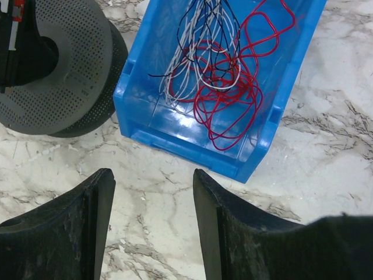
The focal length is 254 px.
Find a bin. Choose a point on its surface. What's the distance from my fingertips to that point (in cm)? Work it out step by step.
Where the fingertips would meet: pixel (152, 173), depth ≈ 14.9 cm
Bin: pixel (169, 125), depth ≈ 34.2 cm
Ahead = object depth − fingertip depth = 34.2 − 14.9 = 19.3 cm
Right of the fingertips ≈ 1.7 cm
Down from the fingertips ≈ -4.1 cm
Distance = √(ahead² + right² + down²) = √(19.3² + 1.7² + (-4.1)²) = 19.8 cm
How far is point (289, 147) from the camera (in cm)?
31.5
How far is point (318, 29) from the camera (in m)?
0.315
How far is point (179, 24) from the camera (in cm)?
30.9
